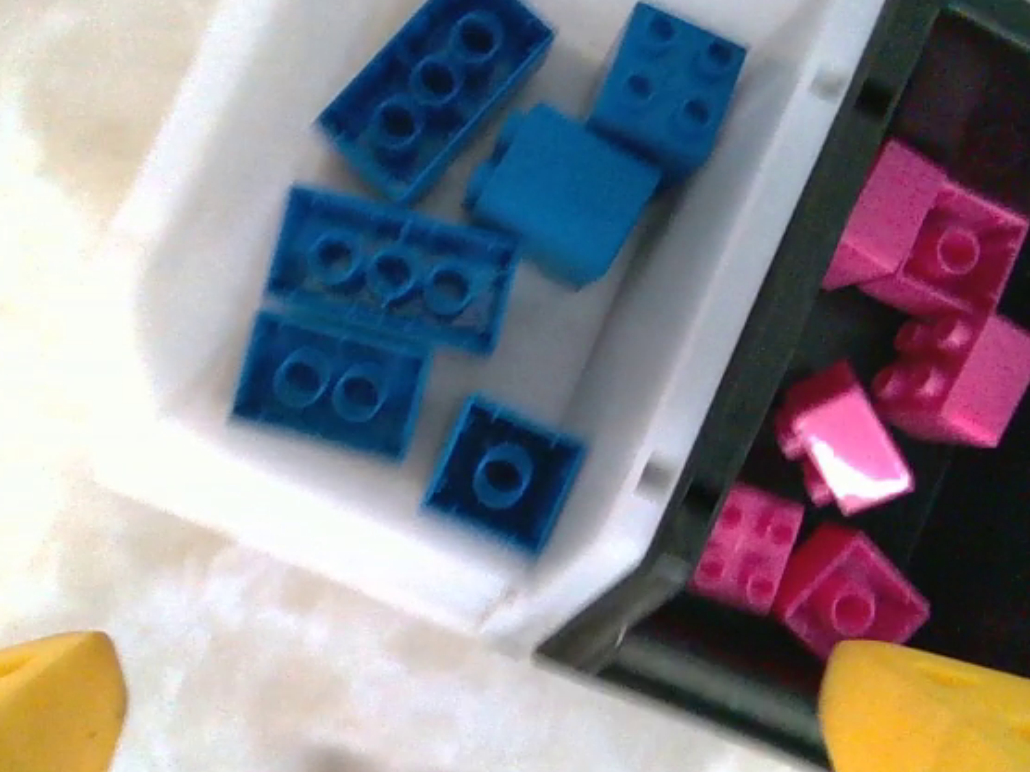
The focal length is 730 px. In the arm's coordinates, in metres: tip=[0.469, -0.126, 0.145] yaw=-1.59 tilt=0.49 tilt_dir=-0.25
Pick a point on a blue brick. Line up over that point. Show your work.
Blue brick: at (471, 43)
Going straight down, the gripper lands at: (428, 556)
Gap right in the picture: about 0.011 m
Gap up in the picture: about 0.138 m
Picture right, in the arm's axes = (cos(yaw), sin(yaw)) = (cos(-1.59), sin(-1.59)) = (-0.019, -1.000)
Picture up, in the arm's axes = (-sin(yaw), cos(yaw)) = (1.000, -0.019)
Move = gap right * picture right + gap up * picture up = 0.011 * (-0.019, -1.000) + 0.138 * (1.000, -0.019) = (0.138, -0.014) m
New position = tip + move = (0.469, -0.126) + (0.138, -0.014) = (0.607, -0.140) m
Distance to move = sqrt(0.138^2 + (-0.014)^2) = 0.139 m
Lined up already (within 0.02 m)? 0.139 >= 0.02, so no
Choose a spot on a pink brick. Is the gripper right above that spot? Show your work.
Pink brick: at (953, 389)
Going straight down, the gripper lands at: (428, 556)
Gap right in the picture: about 0.144 m
Gap up in the picture: about 0.043 m
Picture right, in the arm's axes = (cos(yaw), sin(yaw)) = (cos(-1.59), sin(-1.59)) = (-0.019, -1.000)
Picture up, in the arm's axes = (-sin(yaw), cos(yaw)) = (1.000, -0.019)
Move = gap right * picture right + gap up * picture up = 0.144 * (-0.019, -1.000) + 0.043 * (1.000, -0.019) = (0.040, -0.145) m
New position = tip + move = (0.469, -0.126) + (0.040, -0.145) = (0.509, -0.271) m
Distance to move = sqrt(0.040^2 + (-0.145)^2) = 0.150 m
Lined up (within 0.02 m)? 0.150 >= 0.02, so no
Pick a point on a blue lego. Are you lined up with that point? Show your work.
Blue lego: at (389, 269)
Going straight down, the gripper lands at: (428, 556)
Gap right in the picture: about -0.010 m
Gap up in the picture: about 0.075 m
Picture right, in the arm's axes = (cos(yaw), sin(yaw)) = (cos(-1.59), sin(-1.59)) = (-0.019, -1.000)
Picture up, in the arm's axes = (-sin(yaw), cos(yaw)) = (1.000, -0.019)
Move = gap right * picture right + gap up * picture up = -0.010 * (-0.019, -1.000) + 0.075 * (1.000, -0.019) = (0.075, 0.009) m
New position = tip + move = (0.469, -0.126) + (0.075, 0.009) = (0.544, -0.117) m
Distance to move = sqrt(0.075^2 + 0.009^2) = 0.076 m
Lined up (within 0.02 m)? 0.076 >= 0.02, so no
